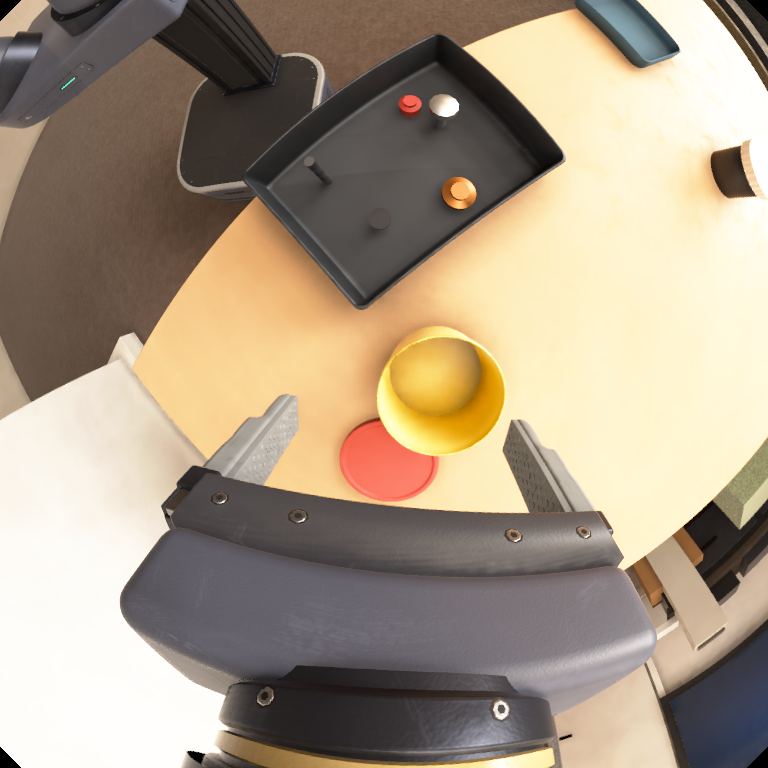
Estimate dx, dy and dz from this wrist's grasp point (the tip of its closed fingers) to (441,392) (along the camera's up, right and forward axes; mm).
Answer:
(13, 47, 147)

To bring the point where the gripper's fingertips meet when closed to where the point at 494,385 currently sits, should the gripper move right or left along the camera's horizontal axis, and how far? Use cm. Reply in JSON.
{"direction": "right", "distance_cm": 8.4}

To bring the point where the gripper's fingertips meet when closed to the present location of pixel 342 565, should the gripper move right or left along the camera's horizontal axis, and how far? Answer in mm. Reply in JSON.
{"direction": "left", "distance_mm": 18}

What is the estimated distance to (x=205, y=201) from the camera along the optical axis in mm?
961

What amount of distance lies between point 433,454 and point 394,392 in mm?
79

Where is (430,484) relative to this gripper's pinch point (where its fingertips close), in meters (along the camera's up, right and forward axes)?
(-0.095, 0.044, 0.190)

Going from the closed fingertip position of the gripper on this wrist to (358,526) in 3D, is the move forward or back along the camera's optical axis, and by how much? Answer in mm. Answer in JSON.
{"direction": "back", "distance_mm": 96}

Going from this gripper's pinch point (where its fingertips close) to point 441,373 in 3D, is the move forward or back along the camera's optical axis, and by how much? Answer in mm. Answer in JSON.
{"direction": "forward", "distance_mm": 141}

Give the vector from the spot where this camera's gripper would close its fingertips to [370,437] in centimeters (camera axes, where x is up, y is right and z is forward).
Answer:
(-3.4, -2.4, 16.5)

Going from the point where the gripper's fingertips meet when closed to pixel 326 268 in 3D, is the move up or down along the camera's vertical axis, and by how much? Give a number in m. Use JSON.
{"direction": "up", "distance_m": 0.111}

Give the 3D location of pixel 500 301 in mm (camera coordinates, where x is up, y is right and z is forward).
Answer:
(77, 108, 276)

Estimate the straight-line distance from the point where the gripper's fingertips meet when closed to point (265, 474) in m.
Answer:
0.07

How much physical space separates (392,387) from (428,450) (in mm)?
77

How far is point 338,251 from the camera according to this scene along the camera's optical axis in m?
0.27

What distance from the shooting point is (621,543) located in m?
0.38

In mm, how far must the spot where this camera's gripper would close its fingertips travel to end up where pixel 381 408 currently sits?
95

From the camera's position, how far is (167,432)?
115.0 cm

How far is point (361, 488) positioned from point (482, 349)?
0.708ft

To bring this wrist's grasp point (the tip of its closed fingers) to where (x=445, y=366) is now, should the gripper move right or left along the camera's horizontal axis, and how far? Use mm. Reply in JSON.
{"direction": "right", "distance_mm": 49}

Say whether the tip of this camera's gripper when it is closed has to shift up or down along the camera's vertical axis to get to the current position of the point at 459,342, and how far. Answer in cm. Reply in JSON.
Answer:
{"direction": "up", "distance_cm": 6.0}
